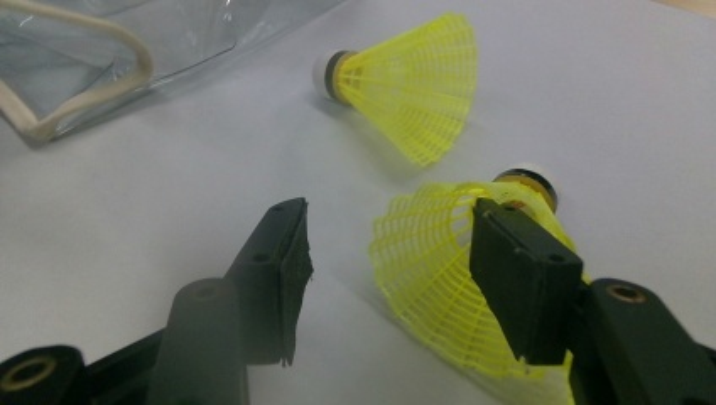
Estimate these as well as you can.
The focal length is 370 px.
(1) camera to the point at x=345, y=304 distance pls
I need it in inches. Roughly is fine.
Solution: 5 in
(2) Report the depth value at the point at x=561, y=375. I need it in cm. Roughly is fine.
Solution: 12 cm
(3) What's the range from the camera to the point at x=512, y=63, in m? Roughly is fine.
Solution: 0.22 m
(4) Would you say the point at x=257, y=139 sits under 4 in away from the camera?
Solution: no
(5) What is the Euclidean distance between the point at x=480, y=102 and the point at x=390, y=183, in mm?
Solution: 79 mm
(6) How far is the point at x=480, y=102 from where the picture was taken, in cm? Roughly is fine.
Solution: 20 cm
